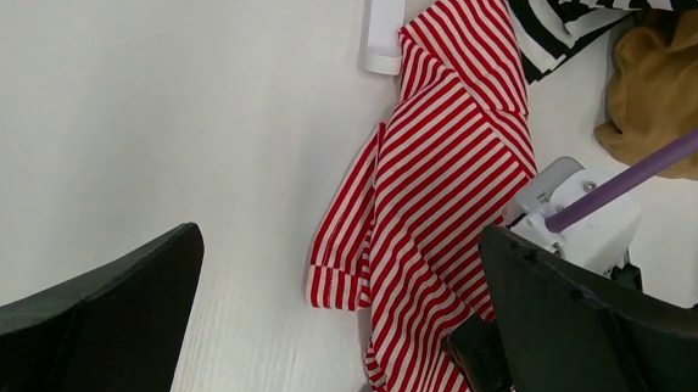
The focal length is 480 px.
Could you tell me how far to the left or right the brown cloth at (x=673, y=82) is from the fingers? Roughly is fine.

0.28 m right, approximately.

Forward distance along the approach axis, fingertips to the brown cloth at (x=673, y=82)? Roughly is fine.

Around 0.25 m forward.

